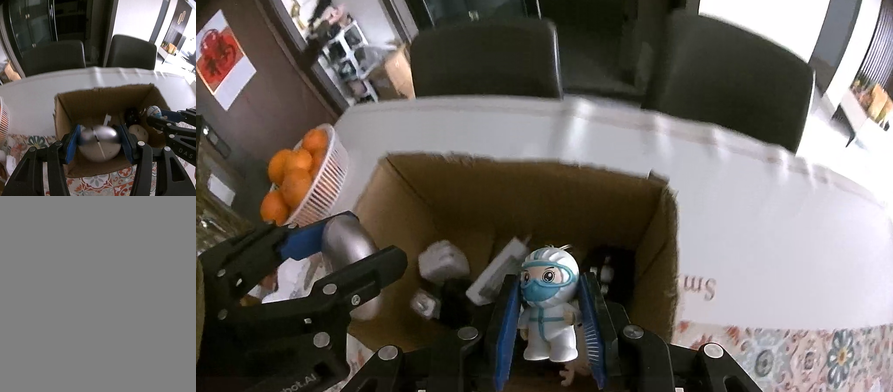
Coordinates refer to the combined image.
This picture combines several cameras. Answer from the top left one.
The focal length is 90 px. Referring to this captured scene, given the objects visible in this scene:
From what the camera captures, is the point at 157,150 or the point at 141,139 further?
the point at 141,139

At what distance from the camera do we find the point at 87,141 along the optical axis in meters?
0.089

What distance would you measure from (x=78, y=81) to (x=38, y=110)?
0.204 m

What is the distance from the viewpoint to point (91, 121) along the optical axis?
285mm

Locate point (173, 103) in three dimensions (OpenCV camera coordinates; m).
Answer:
(0.401, 0.025, 0.368)

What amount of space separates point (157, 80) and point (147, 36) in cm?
107.6

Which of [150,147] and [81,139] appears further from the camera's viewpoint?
[81,139]

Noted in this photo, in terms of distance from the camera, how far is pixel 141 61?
1.972ft

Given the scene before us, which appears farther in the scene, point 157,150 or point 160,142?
point 160,142

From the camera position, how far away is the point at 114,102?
0.234m

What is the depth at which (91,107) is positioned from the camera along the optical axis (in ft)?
0.773

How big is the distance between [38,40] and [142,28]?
1449 mm

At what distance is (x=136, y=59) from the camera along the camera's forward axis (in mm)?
593

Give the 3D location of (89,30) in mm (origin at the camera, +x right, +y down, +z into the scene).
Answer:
(-134, -1001, 1107)

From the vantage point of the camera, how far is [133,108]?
0.966ft

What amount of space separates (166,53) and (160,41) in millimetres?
471

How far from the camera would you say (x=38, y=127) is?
0.872 feet
